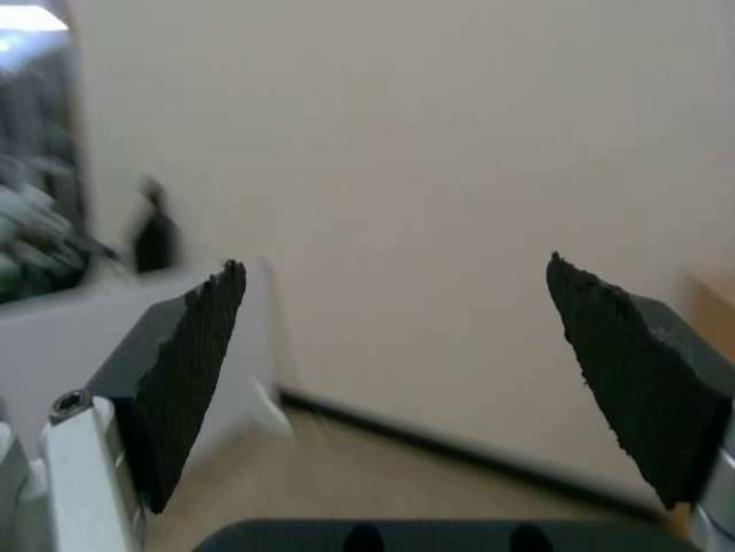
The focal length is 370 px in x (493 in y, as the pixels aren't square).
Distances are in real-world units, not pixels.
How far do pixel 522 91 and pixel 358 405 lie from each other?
804mm

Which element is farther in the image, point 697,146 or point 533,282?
point 533,282

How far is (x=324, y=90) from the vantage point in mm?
1090

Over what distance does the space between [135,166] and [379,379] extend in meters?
1.308

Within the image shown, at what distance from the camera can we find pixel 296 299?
125.1cm

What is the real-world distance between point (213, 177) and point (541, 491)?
1297mm

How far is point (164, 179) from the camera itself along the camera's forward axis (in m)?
1.526

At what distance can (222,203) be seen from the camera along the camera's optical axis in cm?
136.9

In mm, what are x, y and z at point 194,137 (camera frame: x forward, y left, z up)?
(1399, 659, 395)

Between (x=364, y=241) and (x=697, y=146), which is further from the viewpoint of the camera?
(x=364, y=241)

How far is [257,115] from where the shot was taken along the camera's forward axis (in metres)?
1.228

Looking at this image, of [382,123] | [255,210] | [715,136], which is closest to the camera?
[715,136]

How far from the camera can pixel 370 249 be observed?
42.87 inches

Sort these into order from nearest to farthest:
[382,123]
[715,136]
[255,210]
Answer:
[715,136], [382,123], [255,210]

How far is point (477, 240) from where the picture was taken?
36.87 inches

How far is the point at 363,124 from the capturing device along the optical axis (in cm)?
104.3

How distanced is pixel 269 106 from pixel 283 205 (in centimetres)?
24.1

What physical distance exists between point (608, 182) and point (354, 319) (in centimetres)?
70.7

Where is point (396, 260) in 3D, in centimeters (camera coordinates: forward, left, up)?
(105.2, -8.0, 3.5)

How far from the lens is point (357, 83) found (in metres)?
1.036

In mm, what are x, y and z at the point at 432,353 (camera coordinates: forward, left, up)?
(1037, -177, -160)

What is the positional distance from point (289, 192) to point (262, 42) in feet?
1.189

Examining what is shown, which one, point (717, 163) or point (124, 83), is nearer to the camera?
point (717, 163)
